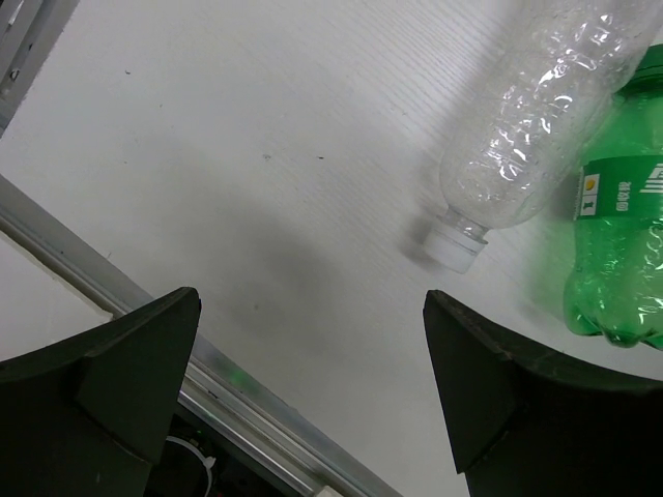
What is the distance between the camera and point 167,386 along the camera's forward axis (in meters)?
0.123

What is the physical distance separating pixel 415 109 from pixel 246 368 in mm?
215

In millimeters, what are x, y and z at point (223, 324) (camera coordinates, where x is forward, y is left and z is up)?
(296, 73, -52)

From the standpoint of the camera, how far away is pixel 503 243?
26.4 cm

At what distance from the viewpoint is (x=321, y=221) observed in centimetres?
27.2

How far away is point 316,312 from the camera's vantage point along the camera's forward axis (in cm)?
28.6

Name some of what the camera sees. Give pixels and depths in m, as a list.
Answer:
- green bottle (623, 249): 0.208 m

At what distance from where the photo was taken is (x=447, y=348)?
0.395ft

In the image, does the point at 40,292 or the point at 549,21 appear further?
the point at 40,292

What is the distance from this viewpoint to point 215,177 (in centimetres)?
27.2

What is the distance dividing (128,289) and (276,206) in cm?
12.9

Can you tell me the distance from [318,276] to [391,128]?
10.8 cm

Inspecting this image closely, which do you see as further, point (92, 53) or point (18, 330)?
point (18, 330)

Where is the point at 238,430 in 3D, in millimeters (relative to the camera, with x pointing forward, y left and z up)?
(322, 67, -141)

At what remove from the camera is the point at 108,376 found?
0.296 feet

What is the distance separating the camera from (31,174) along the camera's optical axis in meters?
0.285

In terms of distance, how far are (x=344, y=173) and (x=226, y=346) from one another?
15.2 cm

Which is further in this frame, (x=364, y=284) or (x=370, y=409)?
(x=370, y=409)
